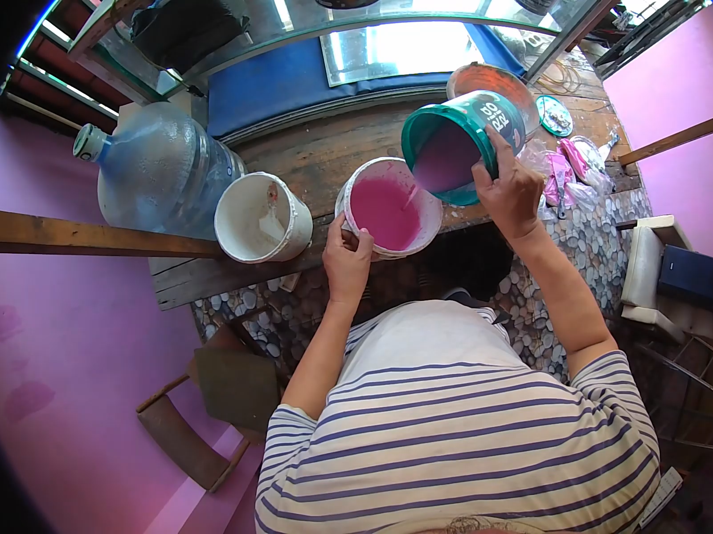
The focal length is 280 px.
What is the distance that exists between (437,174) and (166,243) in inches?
20.52

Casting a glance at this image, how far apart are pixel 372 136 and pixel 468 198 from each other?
1.244 ft

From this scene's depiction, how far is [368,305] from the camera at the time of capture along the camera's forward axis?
135.8cm

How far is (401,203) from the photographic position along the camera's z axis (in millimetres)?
625

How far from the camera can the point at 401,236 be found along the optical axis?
0.644m

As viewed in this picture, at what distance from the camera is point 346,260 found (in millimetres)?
411

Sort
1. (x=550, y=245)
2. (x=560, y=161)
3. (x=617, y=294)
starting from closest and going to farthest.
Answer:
1. (x=550, y=245)
2. (x=560, y=161)
3. (x=617, y=294)

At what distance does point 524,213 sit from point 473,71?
49.8 cm

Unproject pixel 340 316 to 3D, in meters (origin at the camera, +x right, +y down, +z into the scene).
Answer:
(-0.025, 0.075, 0.412)

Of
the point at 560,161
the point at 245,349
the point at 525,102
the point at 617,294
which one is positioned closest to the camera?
the point at 525,102

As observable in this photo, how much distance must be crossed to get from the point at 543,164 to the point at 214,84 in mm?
995

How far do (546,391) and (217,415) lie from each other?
4.298ft

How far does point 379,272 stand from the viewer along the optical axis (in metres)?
1.381

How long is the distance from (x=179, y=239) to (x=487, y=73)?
2.727 feet

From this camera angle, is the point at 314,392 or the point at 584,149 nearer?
the point at 314,392

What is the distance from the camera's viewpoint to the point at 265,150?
685 millimetres

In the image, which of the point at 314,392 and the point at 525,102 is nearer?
the point at 314,392

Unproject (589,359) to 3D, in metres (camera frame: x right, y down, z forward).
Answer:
(0.334, 0.137, 0.272)

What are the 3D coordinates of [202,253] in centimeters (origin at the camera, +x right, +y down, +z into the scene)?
(-36.2, -3.1, 56.7)

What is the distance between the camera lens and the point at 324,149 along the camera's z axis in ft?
2.222

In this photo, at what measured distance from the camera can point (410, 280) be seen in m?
1.331

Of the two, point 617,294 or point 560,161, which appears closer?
point 560,161

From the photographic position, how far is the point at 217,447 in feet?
2.885
